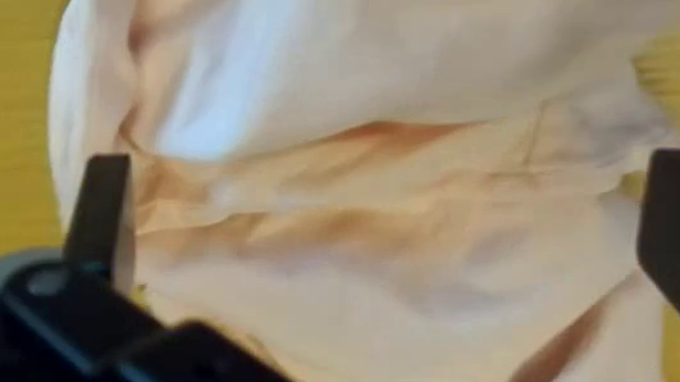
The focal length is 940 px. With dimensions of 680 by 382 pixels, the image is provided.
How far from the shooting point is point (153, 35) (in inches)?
10.76

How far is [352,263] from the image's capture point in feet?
0.981

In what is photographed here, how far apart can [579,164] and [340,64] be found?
83 millimetres

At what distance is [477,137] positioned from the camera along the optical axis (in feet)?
0.924

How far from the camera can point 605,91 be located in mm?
283

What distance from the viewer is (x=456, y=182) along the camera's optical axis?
0.292 metres

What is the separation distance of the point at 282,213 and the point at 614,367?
0.115 metres

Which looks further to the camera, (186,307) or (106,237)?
(186,307)

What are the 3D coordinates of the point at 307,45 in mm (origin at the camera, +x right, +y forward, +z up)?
(-9, 249, 39)

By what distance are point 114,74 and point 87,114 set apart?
0.014 m

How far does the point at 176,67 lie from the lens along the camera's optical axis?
274 millimetres

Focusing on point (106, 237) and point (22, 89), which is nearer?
point (106, 237)

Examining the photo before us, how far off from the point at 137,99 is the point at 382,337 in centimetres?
10.7

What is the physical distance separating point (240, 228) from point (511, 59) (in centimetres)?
10.0

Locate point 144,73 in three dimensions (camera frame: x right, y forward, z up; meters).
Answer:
(-0.059, 0.277, 0.035)

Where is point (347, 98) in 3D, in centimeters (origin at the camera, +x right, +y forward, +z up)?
(0.2, 25.6, 2.5)

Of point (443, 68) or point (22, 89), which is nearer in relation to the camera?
point (443, 68)

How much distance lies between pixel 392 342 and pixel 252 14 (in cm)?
11.3

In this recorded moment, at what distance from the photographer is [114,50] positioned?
27.1 centimetres

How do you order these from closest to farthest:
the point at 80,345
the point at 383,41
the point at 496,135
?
the point at 80,345 < the point at 383,41 < the point at 496,135

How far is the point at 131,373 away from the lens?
0.092 meters

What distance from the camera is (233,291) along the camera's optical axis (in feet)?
0.986

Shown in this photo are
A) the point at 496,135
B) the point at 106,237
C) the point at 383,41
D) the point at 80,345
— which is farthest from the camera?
the point at 496,135
